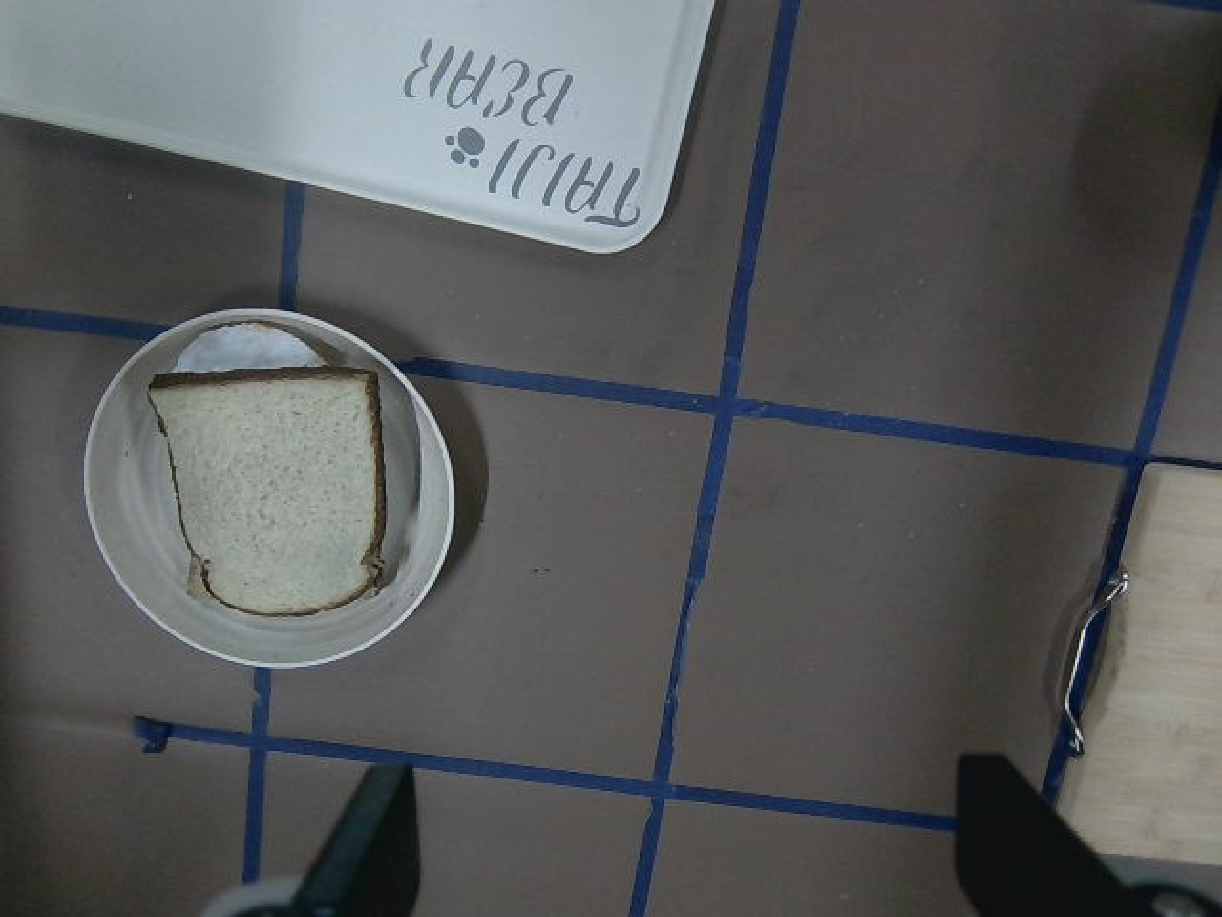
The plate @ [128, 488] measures 20.0cm across.
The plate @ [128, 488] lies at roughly 49.5cm from the camera.
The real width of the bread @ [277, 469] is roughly 11.1cm.
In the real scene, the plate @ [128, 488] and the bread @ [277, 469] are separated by 9.4cm, point to point.
